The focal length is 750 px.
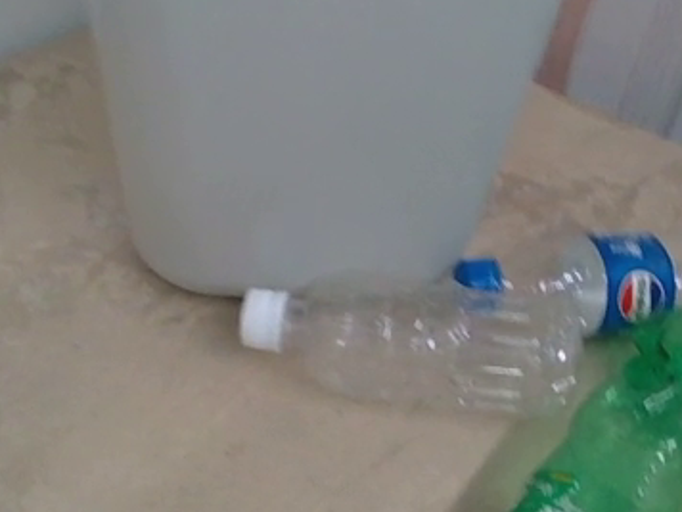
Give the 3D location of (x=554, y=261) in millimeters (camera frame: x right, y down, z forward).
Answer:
(117, 3, 411)

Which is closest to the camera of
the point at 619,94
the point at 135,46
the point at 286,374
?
the point at 135,46

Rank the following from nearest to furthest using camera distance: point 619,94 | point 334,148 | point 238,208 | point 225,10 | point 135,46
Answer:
point 225,10, point 135,46, point 334,148, point 238,208, point 619,94

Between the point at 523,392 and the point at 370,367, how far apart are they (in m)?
0.072

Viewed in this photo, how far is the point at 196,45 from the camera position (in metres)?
0.298

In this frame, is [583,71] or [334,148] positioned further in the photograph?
[583,71]

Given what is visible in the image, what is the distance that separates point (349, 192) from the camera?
0.360m

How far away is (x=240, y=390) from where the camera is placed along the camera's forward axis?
0.380 meters

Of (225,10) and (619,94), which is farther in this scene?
(619,94)

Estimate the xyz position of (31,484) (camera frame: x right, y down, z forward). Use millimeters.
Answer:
(-138, 102, 329)

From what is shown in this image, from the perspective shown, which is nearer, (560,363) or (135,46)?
(135,46)

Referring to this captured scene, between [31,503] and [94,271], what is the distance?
0.151 meters

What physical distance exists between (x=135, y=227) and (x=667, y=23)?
489 millimetres

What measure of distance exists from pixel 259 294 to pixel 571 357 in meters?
0.153

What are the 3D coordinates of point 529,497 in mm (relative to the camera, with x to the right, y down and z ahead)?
(76, 97, 297)

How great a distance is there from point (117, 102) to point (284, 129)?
84 mm

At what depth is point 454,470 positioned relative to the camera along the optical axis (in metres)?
0.356

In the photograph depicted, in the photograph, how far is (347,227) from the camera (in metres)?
0.375

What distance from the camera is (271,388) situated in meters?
0.383

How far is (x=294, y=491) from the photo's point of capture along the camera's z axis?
1.112ft

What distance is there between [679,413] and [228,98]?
0.773 feet

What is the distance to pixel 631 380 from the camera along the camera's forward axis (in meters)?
0.395

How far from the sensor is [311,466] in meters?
0.350
